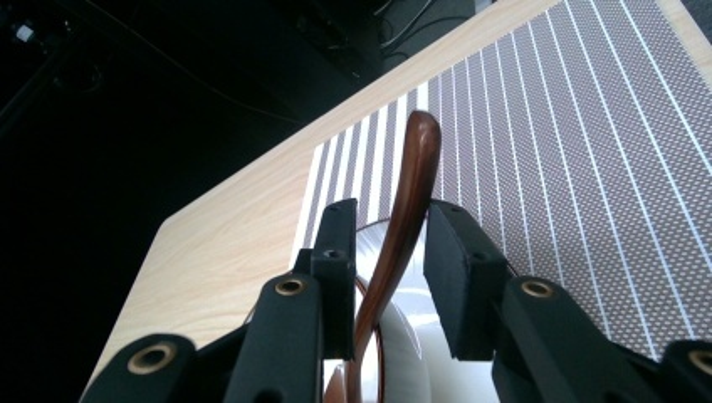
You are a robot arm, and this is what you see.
Question: Next: depth of pixel (98, 314) minus depth of pixel (551, 308).
Answer: about 41.4 inches

Question: Depth of pixel (366, 245) from the viewer?
Answer: about 9.4 inches

Question: How far does the camera sit from pixel (484, 51)?
Answer: about 11.4 inches

Question: Of pixel (447, 182) and pixel (652, 244), which is a longer way from the camera?
Answer: pixel (447, 182)

